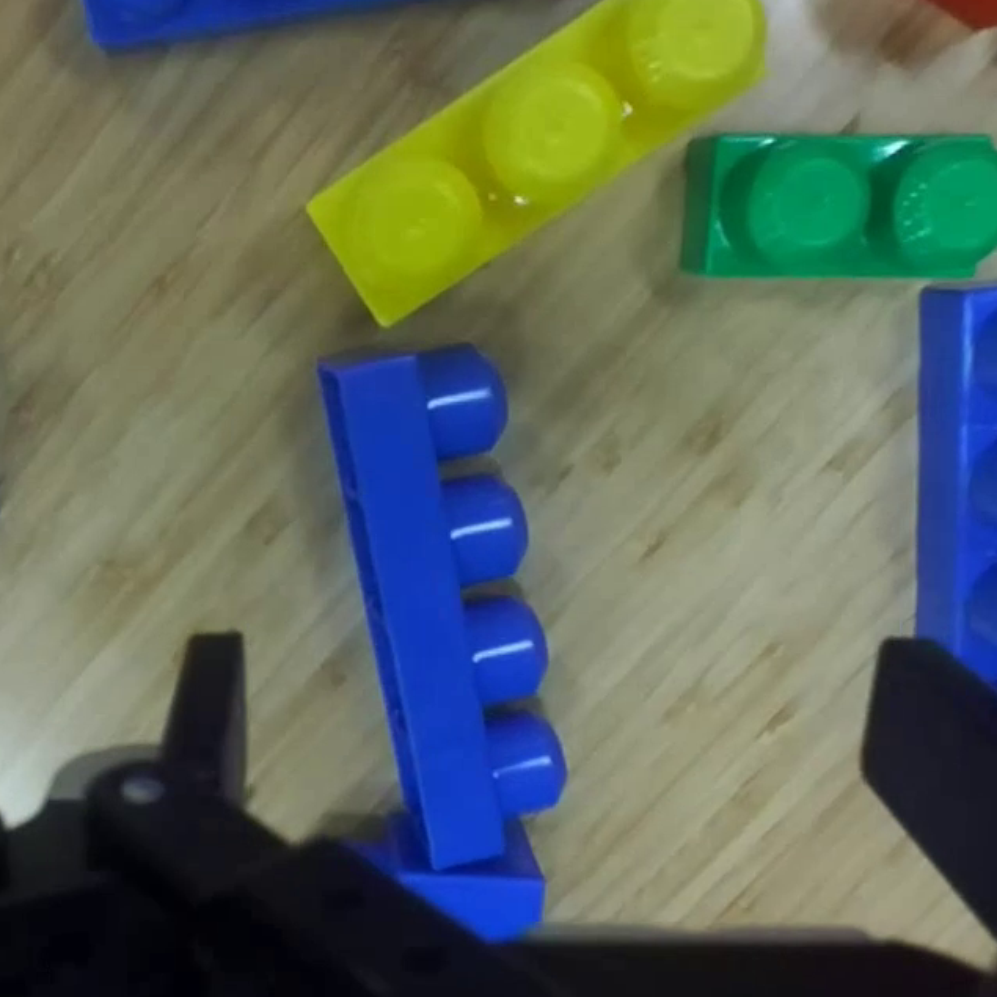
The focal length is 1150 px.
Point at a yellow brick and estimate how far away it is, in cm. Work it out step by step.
Position in the image: (653, 58)
Edges: (505, 67), (589, 190)
Apparent size = √((589 - 505)² + (190 - 67)²) = 149 px
Actual size ≈ 2.8 cm
Distance = focal length · actual size / apparent size = 1150 · 2.8 / 149 = 21.6 cm
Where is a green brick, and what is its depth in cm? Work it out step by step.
Position in the image: (807, 204)
Edges: (849, 277), (850, 136)
Apparent size = √((850 - 849)² + (277 - 136)²) = 141 px
Actual size ≈ 3.0 cm
Distance = focal length · actual size / apparent size = 1150 · 3.0 / 141 = 24.5 cm
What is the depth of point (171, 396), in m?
0.277
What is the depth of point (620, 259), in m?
0.272
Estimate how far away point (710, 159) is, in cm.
25.1
